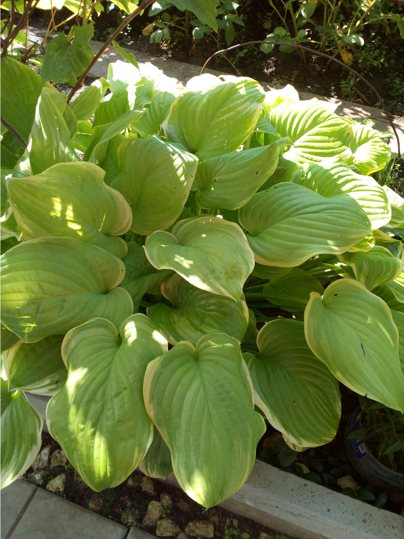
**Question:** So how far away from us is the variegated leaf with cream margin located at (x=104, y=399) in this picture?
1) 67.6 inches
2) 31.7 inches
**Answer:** 2) 31.7 inches

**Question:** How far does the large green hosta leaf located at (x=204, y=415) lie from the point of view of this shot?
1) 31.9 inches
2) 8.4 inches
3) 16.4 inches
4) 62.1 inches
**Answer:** 1) 31.9 inches

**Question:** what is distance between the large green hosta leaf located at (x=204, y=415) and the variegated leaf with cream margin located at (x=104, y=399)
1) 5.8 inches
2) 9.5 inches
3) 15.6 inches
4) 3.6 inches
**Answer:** 1) 5.8 inches

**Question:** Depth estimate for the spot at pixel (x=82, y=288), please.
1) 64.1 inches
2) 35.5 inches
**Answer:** 2) 35.5 inches

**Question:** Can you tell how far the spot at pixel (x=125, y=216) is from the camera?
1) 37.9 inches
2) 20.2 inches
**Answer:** 1) 37.9 inches

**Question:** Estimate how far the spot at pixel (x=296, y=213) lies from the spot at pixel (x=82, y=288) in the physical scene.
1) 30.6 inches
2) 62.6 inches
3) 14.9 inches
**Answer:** 3) 14.9 inches

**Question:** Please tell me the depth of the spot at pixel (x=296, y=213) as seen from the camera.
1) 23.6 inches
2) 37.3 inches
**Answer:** 2) 37.3 inches

